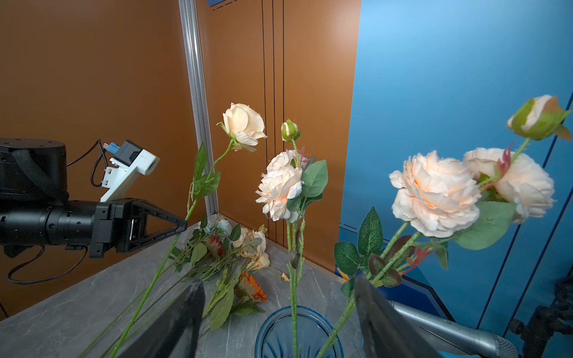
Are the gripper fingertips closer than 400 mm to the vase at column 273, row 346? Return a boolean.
true
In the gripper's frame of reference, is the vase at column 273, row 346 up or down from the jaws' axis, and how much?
down 205 mm
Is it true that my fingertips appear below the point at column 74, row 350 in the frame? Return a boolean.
false
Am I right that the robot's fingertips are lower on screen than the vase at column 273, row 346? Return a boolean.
false
